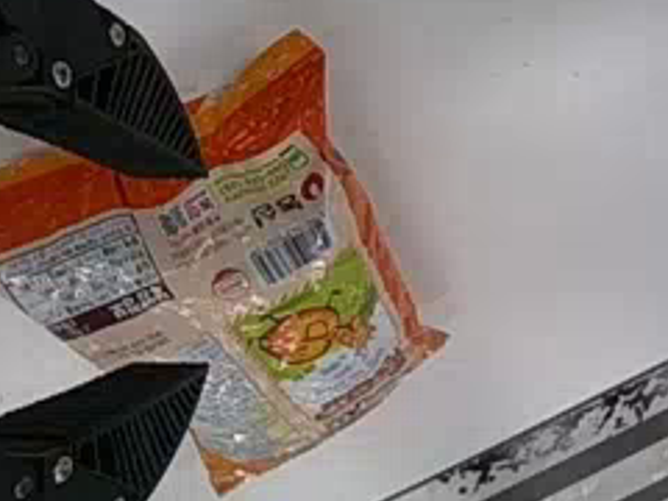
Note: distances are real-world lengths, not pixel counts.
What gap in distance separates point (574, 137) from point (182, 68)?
21.7 centimetres

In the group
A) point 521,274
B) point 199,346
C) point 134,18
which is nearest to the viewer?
point 134,18

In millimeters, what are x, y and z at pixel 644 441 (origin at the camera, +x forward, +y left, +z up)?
(2665, -1454, -896)

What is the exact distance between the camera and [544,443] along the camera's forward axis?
2.361 meters

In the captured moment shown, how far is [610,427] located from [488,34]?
2.573 m

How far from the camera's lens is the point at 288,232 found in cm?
27.4

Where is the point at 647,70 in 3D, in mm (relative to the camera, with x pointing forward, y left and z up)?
(321, -174, 100)

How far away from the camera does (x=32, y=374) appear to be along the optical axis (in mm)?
340

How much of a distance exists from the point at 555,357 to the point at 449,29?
314mm

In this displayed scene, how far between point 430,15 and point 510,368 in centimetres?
30.6

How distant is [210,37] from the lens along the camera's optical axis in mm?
253

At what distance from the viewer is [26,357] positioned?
1.087ft

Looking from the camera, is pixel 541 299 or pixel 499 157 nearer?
pixel 499 157

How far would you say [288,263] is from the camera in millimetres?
279

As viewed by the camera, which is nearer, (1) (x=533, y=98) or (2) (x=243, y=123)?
(2) (x=243, y=123)

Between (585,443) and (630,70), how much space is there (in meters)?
2.537

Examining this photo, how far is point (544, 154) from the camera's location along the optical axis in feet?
1.119

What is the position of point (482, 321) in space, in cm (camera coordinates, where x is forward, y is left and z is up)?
(42.7, -10.8, -5.1)

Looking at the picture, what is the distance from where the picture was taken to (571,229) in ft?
1.280

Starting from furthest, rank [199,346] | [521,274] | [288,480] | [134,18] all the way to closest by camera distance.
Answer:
[288,480]
[521,274]
[199,346]
[134,18]

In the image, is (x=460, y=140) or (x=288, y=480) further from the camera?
(x=288, y=480)

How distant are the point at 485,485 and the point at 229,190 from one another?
250.8 cm

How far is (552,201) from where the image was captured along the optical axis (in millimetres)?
368
